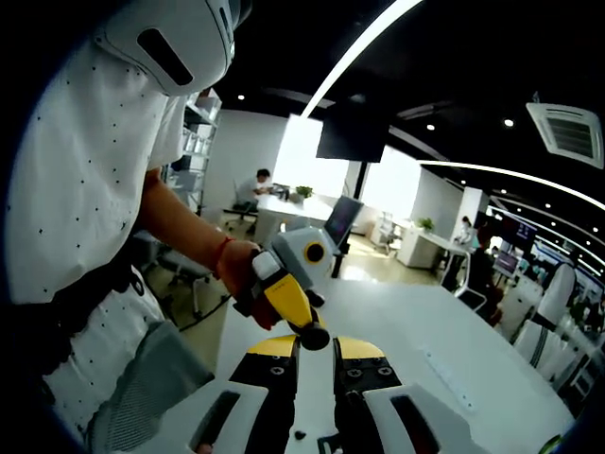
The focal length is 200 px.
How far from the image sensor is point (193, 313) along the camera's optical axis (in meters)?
1.305

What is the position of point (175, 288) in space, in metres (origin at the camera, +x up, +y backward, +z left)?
(-0.408, -1.478, 1.239)

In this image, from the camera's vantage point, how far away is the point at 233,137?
3662 mm

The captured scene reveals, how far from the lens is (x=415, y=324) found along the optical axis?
0.642 meters

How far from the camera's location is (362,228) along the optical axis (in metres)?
5.097

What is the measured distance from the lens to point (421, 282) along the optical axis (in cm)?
325.5

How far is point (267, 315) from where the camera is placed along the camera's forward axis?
23.9 centimetres

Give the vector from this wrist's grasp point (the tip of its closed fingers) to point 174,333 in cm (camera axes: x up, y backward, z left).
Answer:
(-8.8, -12.4, 23.2)

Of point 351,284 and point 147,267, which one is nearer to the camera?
point 351,284

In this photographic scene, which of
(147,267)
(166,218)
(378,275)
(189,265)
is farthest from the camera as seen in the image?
(378,275)

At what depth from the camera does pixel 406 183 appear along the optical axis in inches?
191.24

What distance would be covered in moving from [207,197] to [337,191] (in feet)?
9.597

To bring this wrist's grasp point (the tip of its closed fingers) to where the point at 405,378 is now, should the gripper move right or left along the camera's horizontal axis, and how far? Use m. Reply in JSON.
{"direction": "right", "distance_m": 0.235}

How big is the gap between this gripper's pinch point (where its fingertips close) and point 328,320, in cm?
49.8

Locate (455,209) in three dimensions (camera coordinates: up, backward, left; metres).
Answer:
(1.078, -5.264, -4.612)

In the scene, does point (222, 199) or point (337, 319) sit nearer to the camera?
point (337, 319)

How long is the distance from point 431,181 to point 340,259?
5.466m

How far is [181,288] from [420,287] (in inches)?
73.51

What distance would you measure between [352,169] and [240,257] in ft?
14.816

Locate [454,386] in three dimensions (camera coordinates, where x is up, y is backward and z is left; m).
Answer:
(-0.407, -0.350, -0.401)

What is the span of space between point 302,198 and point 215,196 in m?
2.089

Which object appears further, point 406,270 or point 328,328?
point 406,270

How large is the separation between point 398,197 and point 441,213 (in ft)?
5.710

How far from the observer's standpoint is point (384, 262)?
381.3 centimetres

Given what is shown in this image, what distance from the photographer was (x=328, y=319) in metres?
0.592

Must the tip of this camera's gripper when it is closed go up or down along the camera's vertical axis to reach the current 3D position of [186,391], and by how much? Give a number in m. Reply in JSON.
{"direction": "down", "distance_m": 0.193}

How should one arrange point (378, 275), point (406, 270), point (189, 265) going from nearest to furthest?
point (189, 265) < point (378, 275) < point (406, 270)
